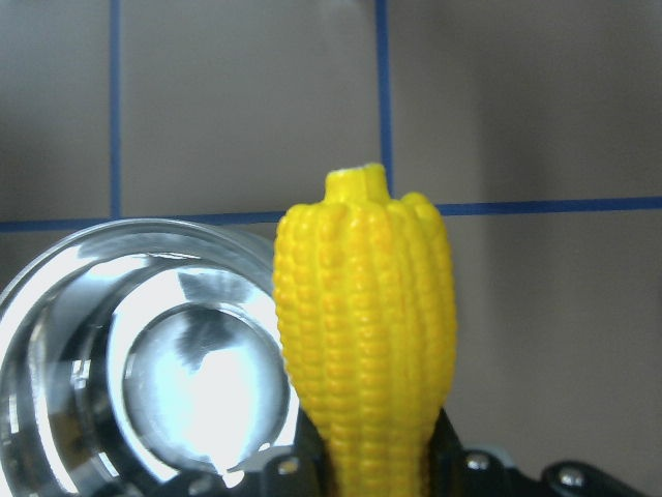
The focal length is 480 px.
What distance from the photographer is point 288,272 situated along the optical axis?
12.8 centimetres

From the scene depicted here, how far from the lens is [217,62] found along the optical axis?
42.8 centimetres

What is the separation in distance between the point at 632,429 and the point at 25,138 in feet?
1.910

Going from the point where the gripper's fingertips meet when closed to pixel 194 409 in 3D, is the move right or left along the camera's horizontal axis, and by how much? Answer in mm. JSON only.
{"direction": "left", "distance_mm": 120}

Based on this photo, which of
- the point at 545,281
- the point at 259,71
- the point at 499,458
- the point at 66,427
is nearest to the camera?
the point at 499,458

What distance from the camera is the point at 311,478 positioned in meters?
0.114

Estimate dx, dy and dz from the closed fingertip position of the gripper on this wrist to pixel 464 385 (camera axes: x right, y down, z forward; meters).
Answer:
(0.097, 0.054, 0.235)

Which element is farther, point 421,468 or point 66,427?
point 66,427

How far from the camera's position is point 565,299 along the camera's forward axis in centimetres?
39.0

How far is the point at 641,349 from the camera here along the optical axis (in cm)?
38.2

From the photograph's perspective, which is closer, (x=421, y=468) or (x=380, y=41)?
(x=421, y=468)

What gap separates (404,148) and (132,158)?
0.242 meters

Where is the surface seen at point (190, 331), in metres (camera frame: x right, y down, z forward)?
(-0.112, 0.064, 0.379)

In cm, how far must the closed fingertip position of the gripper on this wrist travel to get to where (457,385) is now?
25.9

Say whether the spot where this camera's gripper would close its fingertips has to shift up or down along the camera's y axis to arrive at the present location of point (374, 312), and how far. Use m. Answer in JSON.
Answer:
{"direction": "up", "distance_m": 0.043}

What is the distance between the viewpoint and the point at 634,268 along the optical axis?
1.266 feet

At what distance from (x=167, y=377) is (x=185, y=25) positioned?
30.8cm

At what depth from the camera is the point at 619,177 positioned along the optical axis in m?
0.390

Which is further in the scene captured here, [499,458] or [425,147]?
[425,147]

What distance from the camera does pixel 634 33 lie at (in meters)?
0.394

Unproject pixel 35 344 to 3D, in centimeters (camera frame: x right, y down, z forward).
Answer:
(-20.4, 6.5, 32.9)

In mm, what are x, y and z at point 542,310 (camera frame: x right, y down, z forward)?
(171, 49, 392)

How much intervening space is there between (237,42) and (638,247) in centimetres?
38.1

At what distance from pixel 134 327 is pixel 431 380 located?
0.315m

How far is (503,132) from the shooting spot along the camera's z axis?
1.317 feet

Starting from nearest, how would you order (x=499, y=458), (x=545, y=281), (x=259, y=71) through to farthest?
(x=499, y=458), (x=545, y=281), (x=259, y=71)

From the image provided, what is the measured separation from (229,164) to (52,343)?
0.646ft
